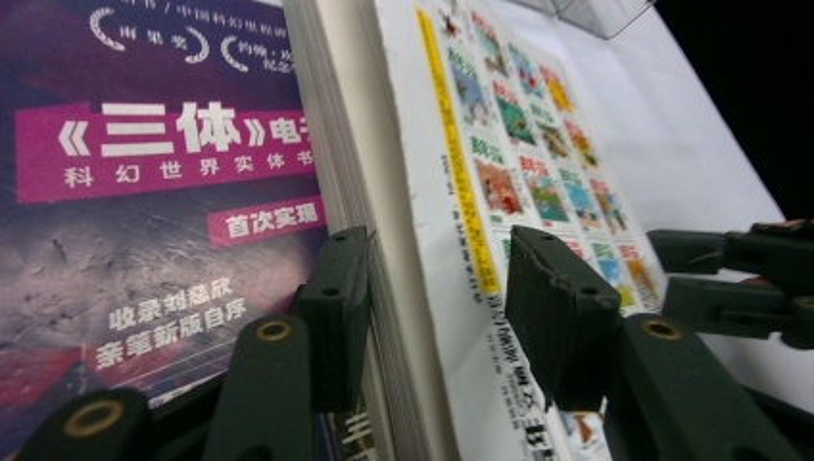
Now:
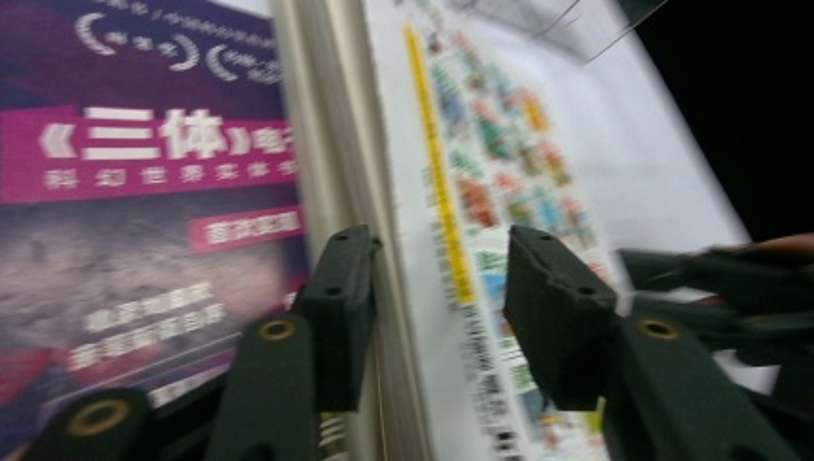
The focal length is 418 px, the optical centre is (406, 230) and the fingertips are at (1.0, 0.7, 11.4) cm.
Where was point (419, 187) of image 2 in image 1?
[439, 174]
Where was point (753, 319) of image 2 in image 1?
[801, 300]
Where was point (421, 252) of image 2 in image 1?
[441, 243]
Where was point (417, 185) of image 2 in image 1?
[436, 173]
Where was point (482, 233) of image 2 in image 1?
[505, 220]
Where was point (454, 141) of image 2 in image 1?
[473, 125]
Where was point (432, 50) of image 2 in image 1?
[448, 33]
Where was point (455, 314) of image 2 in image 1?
[481, 304]
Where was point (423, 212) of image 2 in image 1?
[443, 200]
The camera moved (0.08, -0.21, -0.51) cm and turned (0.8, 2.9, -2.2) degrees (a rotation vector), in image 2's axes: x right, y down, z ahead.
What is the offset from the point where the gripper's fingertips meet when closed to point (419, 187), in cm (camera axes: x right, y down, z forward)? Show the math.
Match in image 1: (439, 174)
Lens distortion: small
Corrected for the turn = (439, 174) rotated by (-0.8, -2.9, 2.2) degrees = (420, 181)
Parallax in y = 181 - 187 = -6 px, too small to triangulate
Depth ≈ 14.3 cm
Right of the camera = (x - centre x) × depth / focal length = (419 - 406) × 14.3 / 418 = 0.4 cm
Down from the camera = (y - centre y) × depth / focal length = (187 - 230) × 14.3 / 418 = -1.5 cm
Offset = (right, down, depth) - fingertips = (0.4, -1.5, 14.3) - (1.0, 0.7, 11.4) = (-0.6, -2.2, 2.9) cm
Is that point where the fingertips would close? no
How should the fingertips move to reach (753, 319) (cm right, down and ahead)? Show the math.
Match in image 1: (801, 300)
Lens distortion: small
Corrected for the turn = (801, 300) rotated by (-0.8, -2.9, 2.2) degrees = (761, 317)
Parallax in x = 761 - 753 = 8 px, too small to triangulate
Depth ≈ 18.6 cm
Right of the camera ≈ 15.6 cm
Down from the camera ≈ 4.0 cm
Offset = (right, down, depth) - fingertips = (15.6, 4.0, 18.6) - (1.0, 0.7, 11.4) = (14.6, 3.3, 7.2) cm
Is that point where the fingertips would close? no
